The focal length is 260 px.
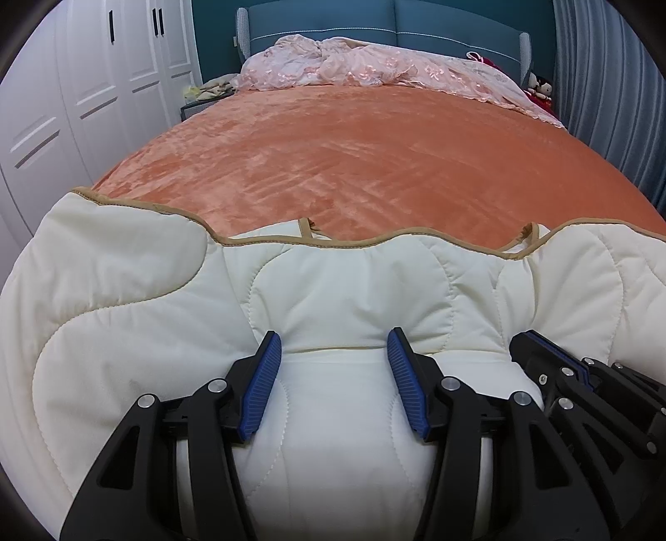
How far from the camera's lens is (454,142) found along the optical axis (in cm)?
34.4

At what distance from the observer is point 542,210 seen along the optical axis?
0.215 m

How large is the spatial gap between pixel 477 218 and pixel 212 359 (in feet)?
0.749

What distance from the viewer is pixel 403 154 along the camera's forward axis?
0.299 m

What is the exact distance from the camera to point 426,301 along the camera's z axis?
11.9 centimetres

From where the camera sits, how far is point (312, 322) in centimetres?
12.0

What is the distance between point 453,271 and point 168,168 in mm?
420

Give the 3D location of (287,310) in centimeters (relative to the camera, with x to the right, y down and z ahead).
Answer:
(-2.2, 1.9, 12.3)

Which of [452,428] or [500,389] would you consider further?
[500,389]

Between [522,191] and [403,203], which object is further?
[522,191]

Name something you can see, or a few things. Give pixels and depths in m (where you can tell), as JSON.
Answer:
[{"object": "blue headboard", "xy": [396, 21]}, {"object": "cream quilted comforter", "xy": [341, 291], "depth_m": 0.124}, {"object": "orange plush blanket", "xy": [354, 157], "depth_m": 0.292}, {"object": "pink embroidered cover", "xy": [374, 66], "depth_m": 0.853}]

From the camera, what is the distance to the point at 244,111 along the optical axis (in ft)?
1.907

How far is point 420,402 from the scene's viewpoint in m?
0.069

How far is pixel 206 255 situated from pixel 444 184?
0.236m

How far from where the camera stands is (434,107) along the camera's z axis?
562mm

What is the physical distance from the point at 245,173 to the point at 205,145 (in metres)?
0.205

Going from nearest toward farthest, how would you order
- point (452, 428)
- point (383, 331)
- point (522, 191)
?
1. point (452, 428)
2. point (383, 331)
3. point (522, 191)

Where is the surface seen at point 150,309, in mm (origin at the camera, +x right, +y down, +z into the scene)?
(-80, 17, 91)
